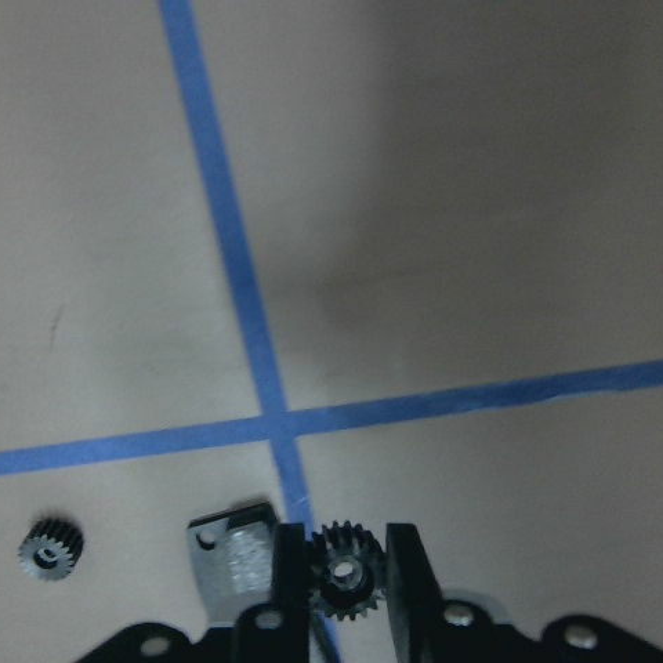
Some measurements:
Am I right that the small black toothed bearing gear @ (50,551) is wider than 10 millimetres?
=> yes
